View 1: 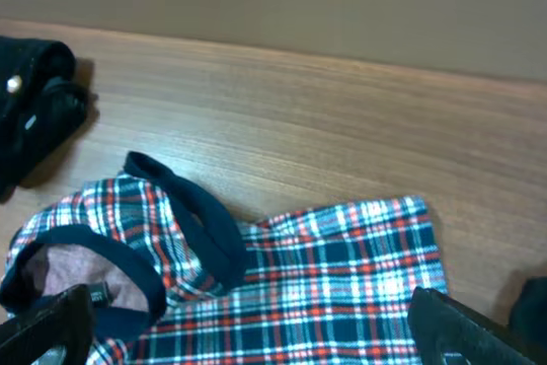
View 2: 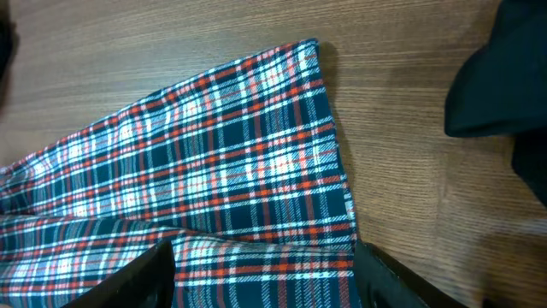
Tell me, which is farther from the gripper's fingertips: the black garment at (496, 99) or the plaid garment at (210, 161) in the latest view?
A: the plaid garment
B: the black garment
A
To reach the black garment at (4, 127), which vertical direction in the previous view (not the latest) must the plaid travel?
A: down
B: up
B
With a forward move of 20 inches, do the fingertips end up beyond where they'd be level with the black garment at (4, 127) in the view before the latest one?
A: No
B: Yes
B
